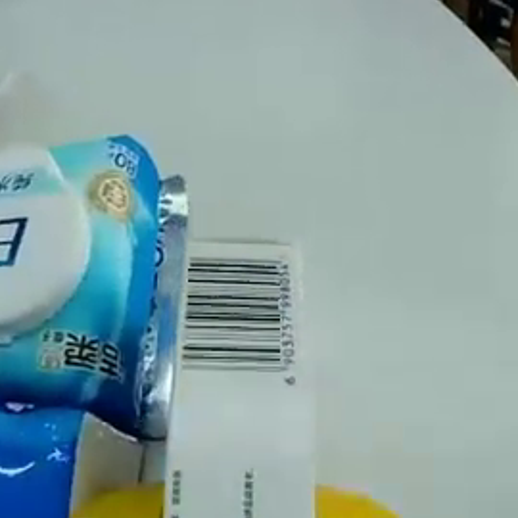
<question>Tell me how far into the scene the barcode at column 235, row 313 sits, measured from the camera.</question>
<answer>The camera is 8.8 centimetres from the barcode at column 235, row 313.</answer>
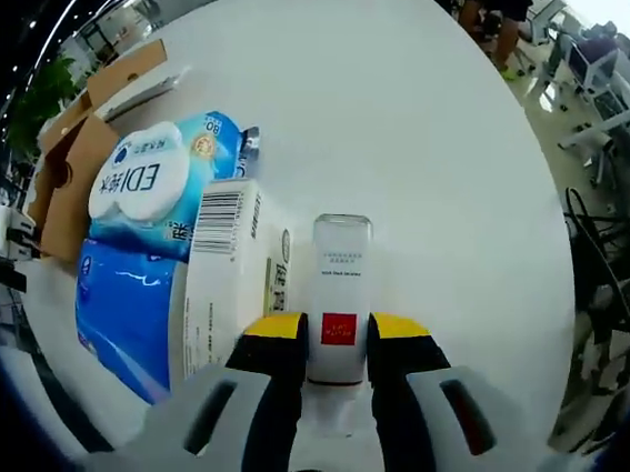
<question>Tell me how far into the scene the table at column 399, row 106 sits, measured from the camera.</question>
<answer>The camera is 17.6 centimetres from the table at column 399, row 106.</answer>
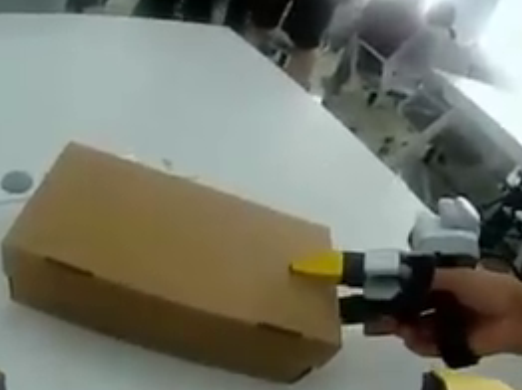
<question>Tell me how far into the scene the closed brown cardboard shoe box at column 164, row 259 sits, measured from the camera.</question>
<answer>The camera is 35.3 centimetres from the closed brown cardboard shoe box at column 164, row 259.</answer>
